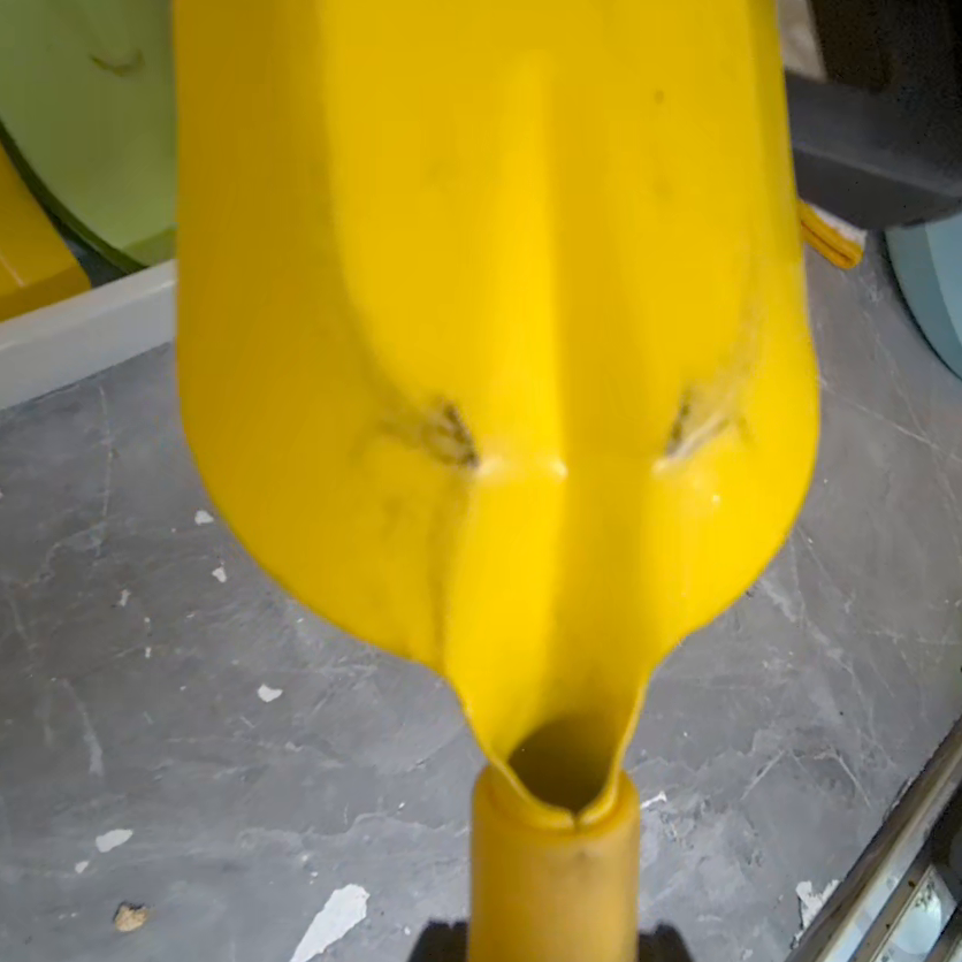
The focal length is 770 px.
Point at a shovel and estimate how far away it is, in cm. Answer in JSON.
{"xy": [495, 349], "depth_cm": 6.4}
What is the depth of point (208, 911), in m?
0.223
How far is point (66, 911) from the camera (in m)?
0.209
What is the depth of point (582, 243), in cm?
6.6
